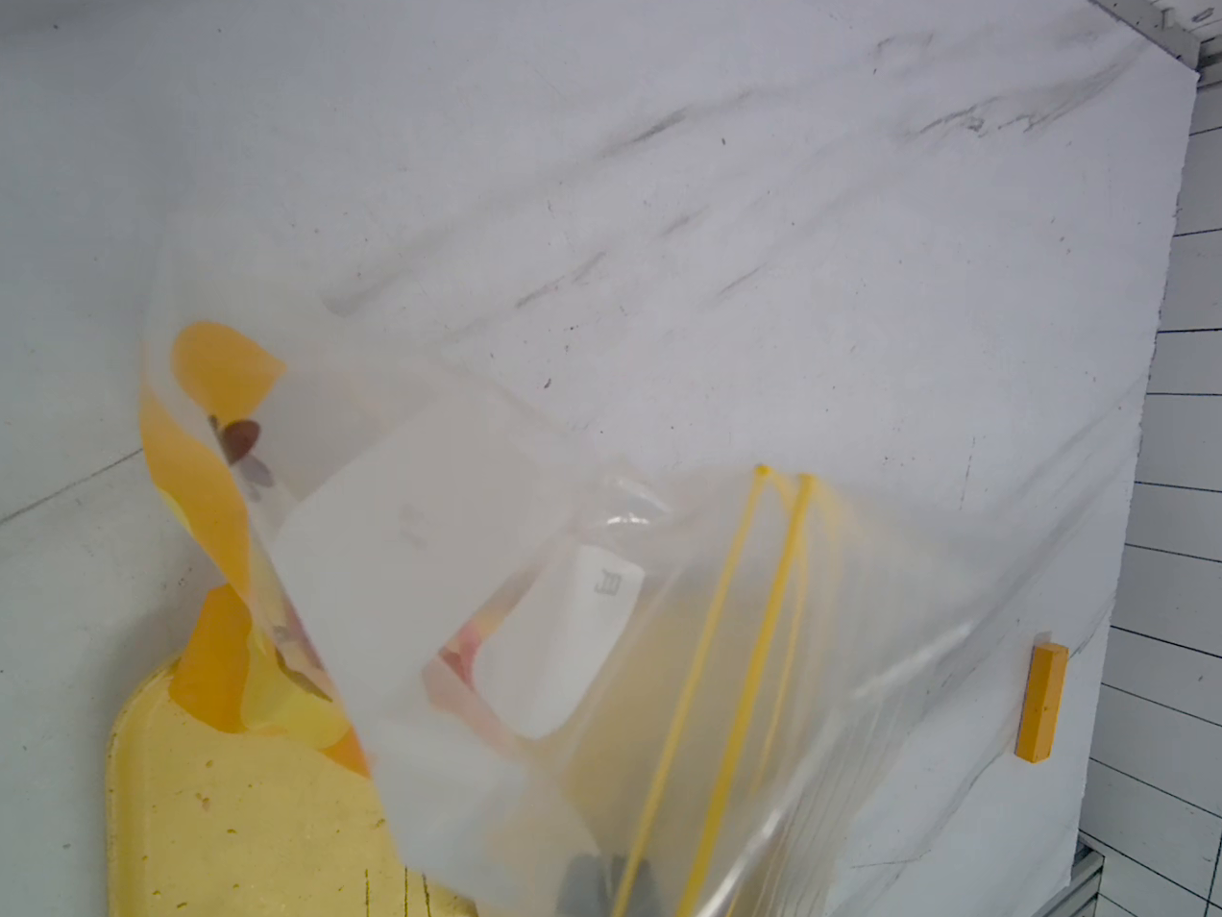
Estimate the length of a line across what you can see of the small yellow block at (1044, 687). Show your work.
True size ≈ 9.4 cm
Edges: (1031, 762), (1052, 644)
Size in pixels = √((1052 − 1031)² + (762 − 644)²) = 120 px
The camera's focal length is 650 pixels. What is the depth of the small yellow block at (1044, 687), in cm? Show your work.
Depth = focal length × true size ÷ size in pixels = 650 × 9.4 ÷ 120 = 50.9 cm
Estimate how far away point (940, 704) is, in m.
0.47
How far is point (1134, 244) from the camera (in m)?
0.51
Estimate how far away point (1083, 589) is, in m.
0.57
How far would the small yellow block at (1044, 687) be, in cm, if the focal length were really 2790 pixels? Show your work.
Depth = focal length × true size ÷ size in pixels = 2790 × 9.4 ÷ 120 = 218.6 cm
